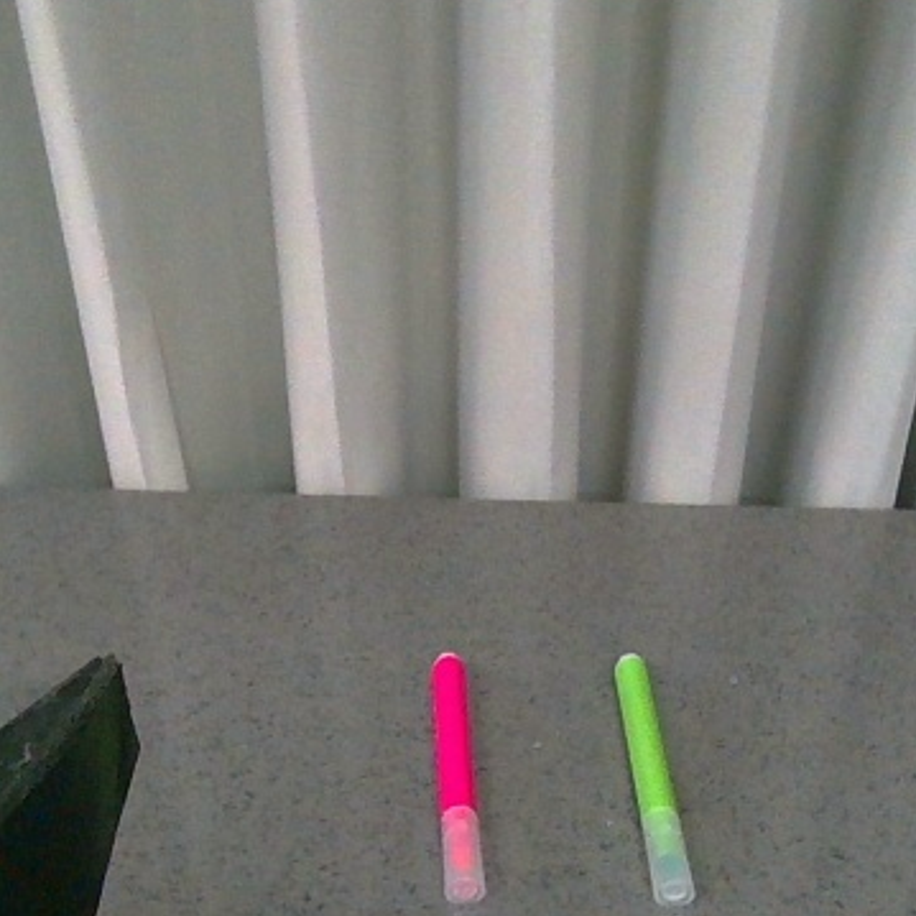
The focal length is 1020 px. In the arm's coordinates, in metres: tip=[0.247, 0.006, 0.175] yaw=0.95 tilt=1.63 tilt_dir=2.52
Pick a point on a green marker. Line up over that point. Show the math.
Green marker: pixel (649, 774)
Where the gripper would land: below the picture
Offset right in the picture ≈ 0.070 m
Offset up in the picture ≈ 0.246 m
Picture right, in the arm's axes = (cos(yaw), sin(yaw)) = (cos(0.95), sin(0.95)) = (0.582, 0.813)
Picture up, in the arm's axes = (-sin(yaw), cos(yaw)) = (-0.813, 0.582)
Move = offset right × picture right + offset up × picture up = 0.070 × (0.582, 0.813) + 0.246 × (-0.813, 0.582) = (-0.159, 0.200) m
New position = tip + move = (0.247, 0.006) + (-0.159, 0.200) = (0.088, 0.206) m
Distance to move = √((-0.159)² + 0.200²) = 0.256 m
Lined up before moving (within 0.02 m)? 0.256 ≥ 0.02, so no
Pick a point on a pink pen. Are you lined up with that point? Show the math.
Pink pen: pixel (452, 769)
Where the gripper would land: below the picture
Offset right in the picture ≈ -0.015 m
Offset up in the picture ≈ 0.249 m
Picture right, in the arm's axes = (cos(yaw), sin(yaw)) = (cos(0.95), sin(0.95)) = (0.582, 0.813)
Picture up, in the arm's axes = (-sin(yaw), cos(yaw)) = (-0.813, 0.582)
Move = offset right × picture right + offset up × picture up = -0.015 × (0.582, 0.813) + 0.249 × (-0.813, 0.582) = (-0.211, 0.133) m
New position = tip + move = (0.247, 0.006) + (-0.211, 0.133) = (0.036, 0.139) m
Distance to move = √((-0.211)² + 0.133²) = 0.249 m
Lined up (within 0.02 m)? 0.249 ≥ 0.02, so no
